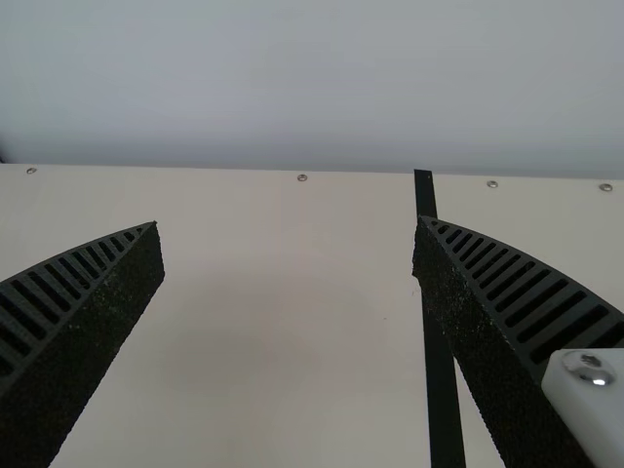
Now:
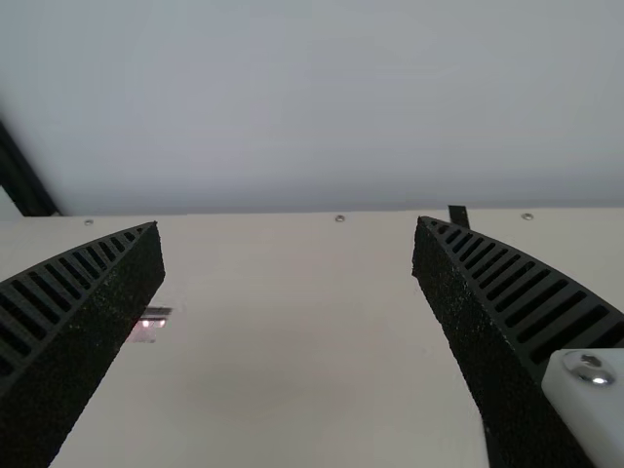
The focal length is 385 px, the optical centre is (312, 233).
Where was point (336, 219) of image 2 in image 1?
[299, 179]
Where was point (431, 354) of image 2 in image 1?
[383, 318]
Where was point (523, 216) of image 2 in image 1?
[488, 184]
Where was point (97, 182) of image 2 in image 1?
[42, 128]
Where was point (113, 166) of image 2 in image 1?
[60, 110]
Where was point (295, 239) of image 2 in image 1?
[255, 197]
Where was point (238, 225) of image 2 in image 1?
[195, 181]
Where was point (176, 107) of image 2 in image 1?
[128, 47]
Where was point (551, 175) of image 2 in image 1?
[518, 144]
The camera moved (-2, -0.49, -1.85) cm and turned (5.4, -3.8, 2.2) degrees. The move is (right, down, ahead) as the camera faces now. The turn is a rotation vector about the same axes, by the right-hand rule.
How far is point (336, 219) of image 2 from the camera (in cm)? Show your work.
Match in image 1: (299, 179)
Lens distortion: small
With the camera's turn undone = (299, 179) rotated by (-5.4, 3.8, -2.2) degrees = (323, 216)
Disparity in x = 323 - 336 = -13 px
Pixels from centre = 323 - 312 = 11 px
Depth = (focal length × move right - pixels from centre × move ahead) / disparity = (385 × (-2) - 11 × (-1.85)) / (-13) = (-770 - (-20.35)) / (-13) = -749.65 / (-13) = 57.7 cm
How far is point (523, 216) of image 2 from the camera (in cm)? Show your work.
Match in image 1: (488, 184)
Lens distortion: small
With the camera's turn undone = (488, 184) rotated by (-5.4, 3.8, -2.2) degrees = (517, 212)
Disparity in x = 517 - 523 = -6 px, too small to triangulate
Depth by eye ≈ 50.4 cm
